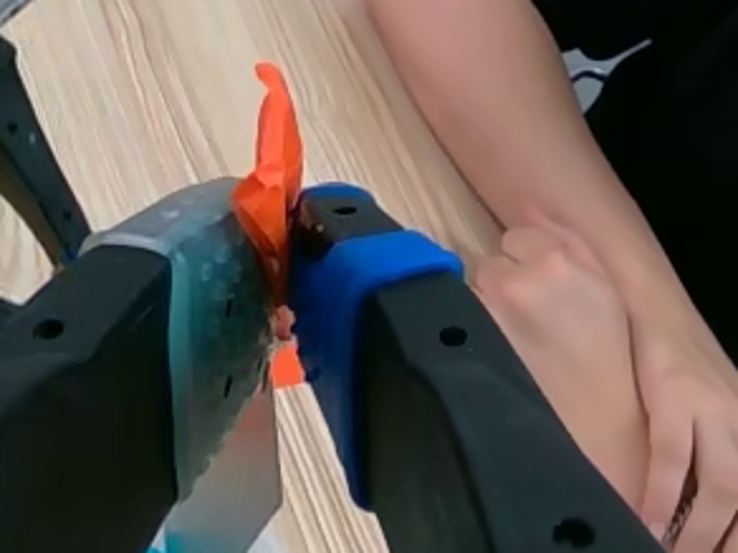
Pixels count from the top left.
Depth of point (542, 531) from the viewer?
0.067 metres
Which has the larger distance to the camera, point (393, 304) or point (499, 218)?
point (499, 218)
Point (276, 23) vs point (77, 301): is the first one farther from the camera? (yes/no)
yes
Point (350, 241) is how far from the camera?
0.110 metres
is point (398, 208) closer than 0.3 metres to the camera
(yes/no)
no
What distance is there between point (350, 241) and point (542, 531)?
0.049 metres
